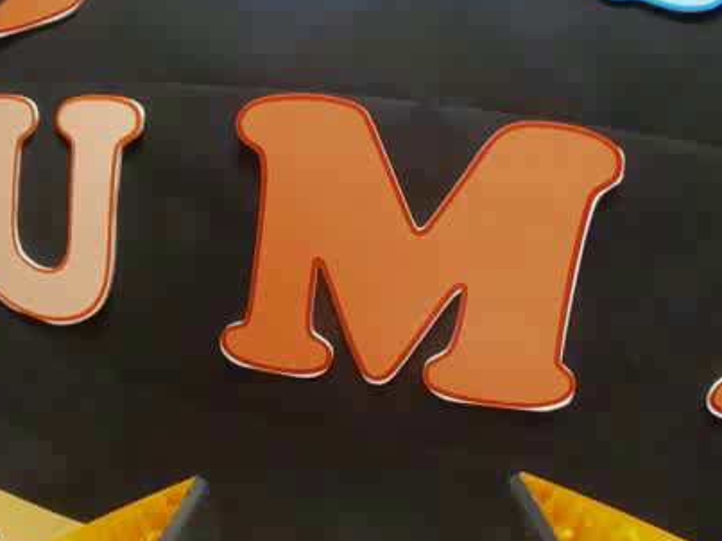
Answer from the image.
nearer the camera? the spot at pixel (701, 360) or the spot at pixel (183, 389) spot at pixel (701, 360)
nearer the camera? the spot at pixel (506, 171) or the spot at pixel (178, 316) spot at pixel (506, 171)
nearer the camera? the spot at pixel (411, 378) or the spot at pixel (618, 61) spot at pixel (618, 61)
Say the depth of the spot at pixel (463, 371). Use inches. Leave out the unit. 21.1
